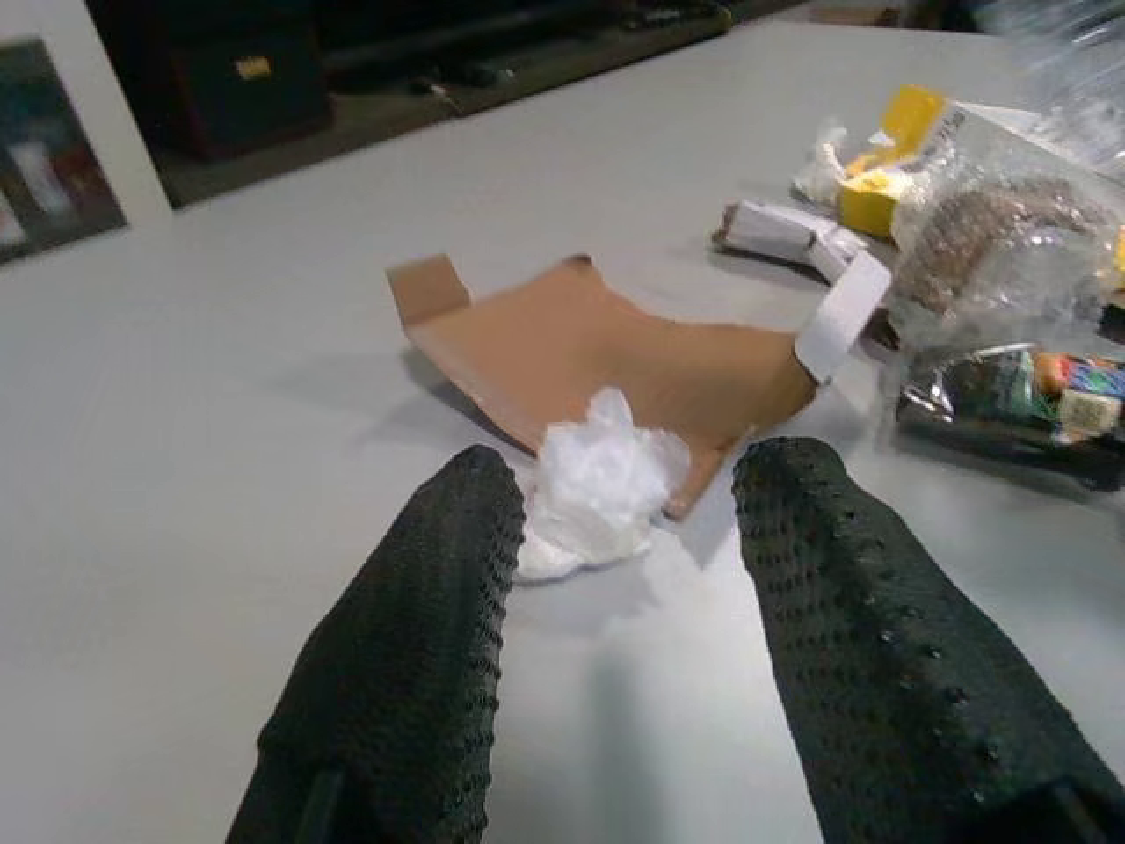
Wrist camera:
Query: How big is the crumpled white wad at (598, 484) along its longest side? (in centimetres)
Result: That's around 6.6 centimetres.
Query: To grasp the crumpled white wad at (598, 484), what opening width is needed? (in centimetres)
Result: Looks like 4.7 centimetres.
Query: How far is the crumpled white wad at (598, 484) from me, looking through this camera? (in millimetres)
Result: It's about 249 millimetres away.
